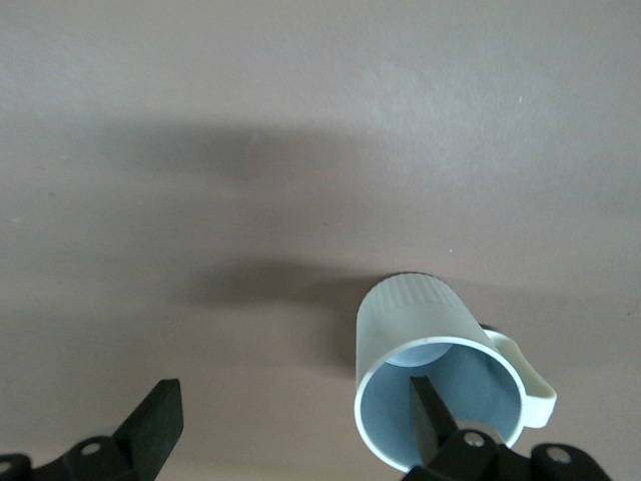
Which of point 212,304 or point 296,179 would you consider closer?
point 296,179

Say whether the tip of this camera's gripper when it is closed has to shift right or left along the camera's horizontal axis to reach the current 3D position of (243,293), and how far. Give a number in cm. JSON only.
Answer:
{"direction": "left", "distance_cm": 4.6}

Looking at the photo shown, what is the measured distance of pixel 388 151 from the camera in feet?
0.794

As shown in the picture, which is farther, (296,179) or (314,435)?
(314,435)

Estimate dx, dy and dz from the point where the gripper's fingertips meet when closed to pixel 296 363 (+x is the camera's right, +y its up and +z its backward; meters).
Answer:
(-0.009, -0.031, -0.126)

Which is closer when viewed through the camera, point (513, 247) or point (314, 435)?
point (513, 247)

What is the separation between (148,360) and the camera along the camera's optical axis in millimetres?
297

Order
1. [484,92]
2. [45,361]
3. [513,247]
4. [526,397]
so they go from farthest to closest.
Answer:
[45,361] > [513,247] > [484,92] > [526,397]

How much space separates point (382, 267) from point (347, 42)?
0.465 ft

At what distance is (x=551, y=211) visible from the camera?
0.246 m

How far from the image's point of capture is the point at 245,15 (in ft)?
0.739

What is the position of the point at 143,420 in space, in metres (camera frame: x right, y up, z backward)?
(-0.055, -0.055, -0.118)

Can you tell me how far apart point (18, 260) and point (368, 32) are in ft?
0.947

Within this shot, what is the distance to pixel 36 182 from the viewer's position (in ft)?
0.862

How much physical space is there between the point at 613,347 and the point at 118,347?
0.362 metres

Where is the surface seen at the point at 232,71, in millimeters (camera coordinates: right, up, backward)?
(-55, 104, -234)

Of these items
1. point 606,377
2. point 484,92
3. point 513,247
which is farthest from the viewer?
point 606,377

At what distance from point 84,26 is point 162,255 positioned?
149 millimetres

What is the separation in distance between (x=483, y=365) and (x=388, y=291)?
70mm

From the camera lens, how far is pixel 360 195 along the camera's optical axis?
251 millimetres

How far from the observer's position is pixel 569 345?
27.1 centimetres

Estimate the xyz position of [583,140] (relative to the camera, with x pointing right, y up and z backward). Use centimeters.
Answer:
(15.8, 6.1, -23.3)

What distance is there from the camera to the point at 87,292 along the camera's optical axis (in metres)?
0.284

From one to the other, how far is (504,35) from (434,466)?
227mm

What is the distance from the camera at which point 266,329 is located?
0.283 m

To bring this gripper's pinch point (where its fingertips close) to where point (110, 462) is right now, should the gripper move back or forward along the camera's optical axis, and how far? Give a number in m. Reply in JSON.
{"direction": "back", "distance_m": 0.067}

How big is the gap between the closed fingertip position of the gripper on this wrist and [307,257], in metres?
0.113
